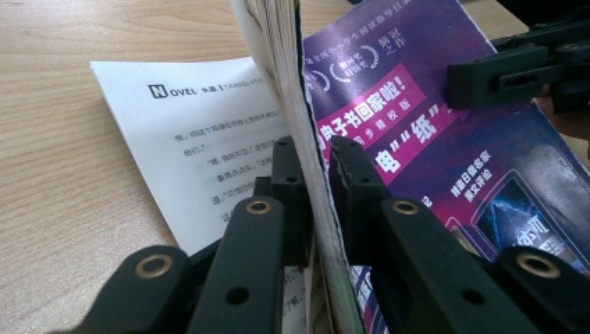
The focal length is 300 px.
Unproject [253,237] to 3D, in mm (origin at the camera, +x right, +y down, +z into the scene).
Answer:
(-8, 14, 62)

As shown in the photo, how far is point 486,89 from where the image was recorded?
5.65 inches

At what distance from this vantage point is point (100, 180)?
10.3 centimetres

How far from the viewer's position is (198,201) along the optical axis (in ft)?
0.365

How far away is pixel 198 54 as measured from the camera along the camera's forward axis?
0.491 feet

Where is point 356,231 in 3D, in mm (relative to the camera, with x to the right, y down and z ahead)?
(16, 16, 77)

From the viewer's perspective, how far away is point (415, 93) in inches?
6.15

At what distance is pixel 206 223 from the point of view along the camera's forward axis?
0.108m

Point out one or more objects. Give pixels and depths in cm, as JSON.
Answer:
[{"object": "magazine", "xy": [419, 105], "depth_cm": 15.5}]

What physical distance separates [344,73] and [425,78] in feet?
0.139

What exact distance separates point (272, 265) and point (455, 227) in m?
0.119

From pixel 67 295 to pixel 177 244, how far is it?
0.031m

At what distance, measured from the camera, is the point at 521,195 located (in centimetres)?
15.3

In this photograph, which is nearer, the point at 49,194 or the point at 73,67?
the point at 49,194

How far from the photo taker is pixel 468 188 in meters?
0.149

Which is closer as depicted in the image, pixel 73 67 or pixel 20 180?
pixel 20 180

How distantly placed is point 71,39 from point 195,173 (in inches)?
3.23

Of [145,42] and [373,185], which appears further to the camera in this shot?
[145,42]
